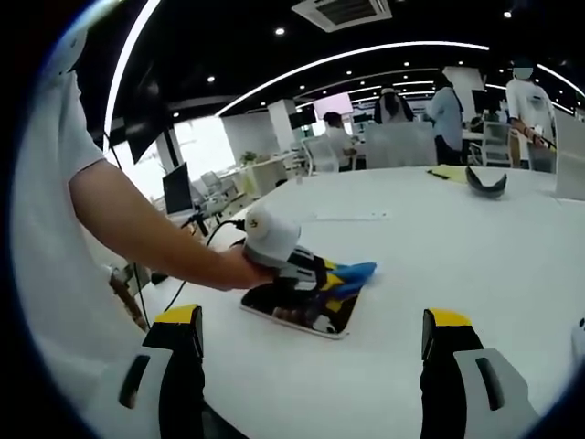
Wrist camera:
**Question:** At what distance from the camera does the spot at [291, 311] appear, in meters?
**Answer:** 0.315 meters from the camera.

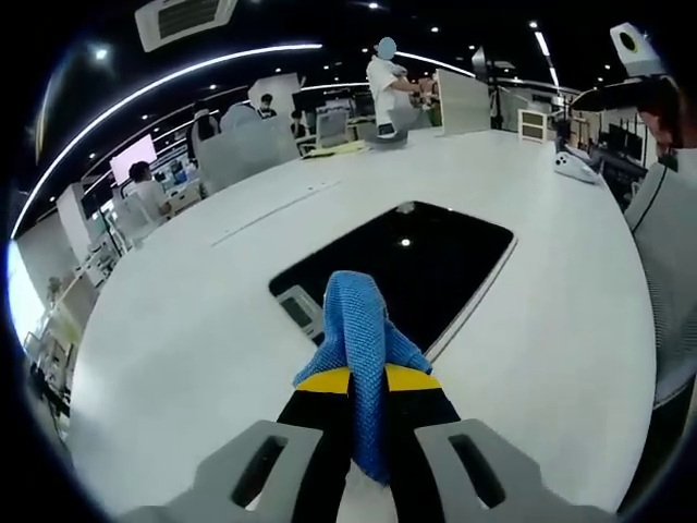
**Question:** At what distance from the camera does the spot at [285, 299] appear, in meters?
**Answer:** 0.194 meters from the camera.

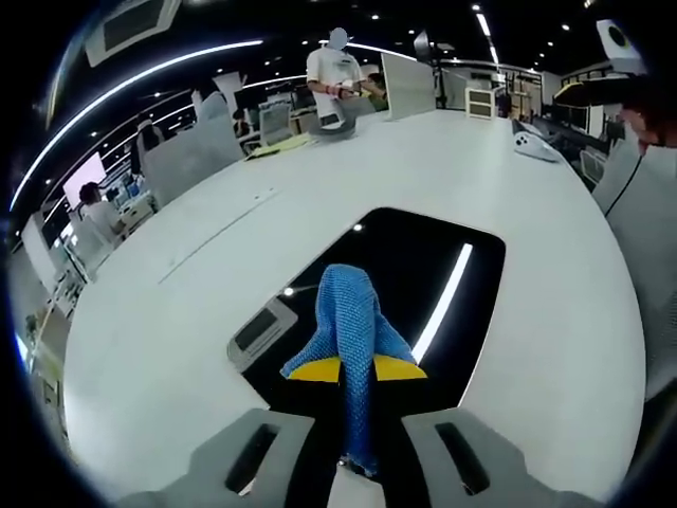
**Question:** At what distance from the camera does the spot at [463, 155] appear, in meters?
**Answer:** 0.408 meters from the camera.

